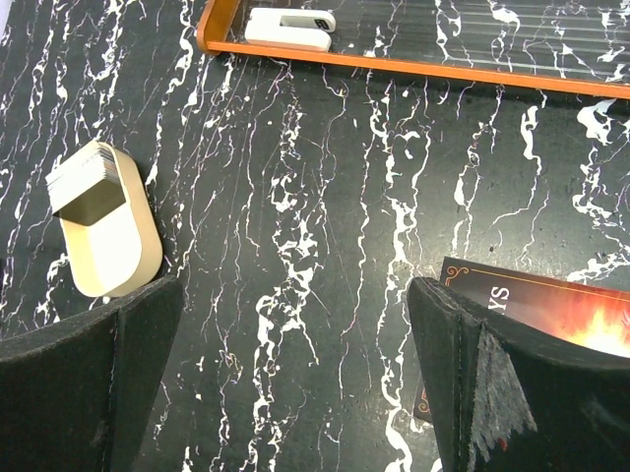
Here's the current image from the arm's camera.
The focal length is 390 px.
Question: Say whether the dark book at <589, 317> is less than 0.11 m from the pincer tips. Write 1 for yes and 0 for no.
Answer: 0

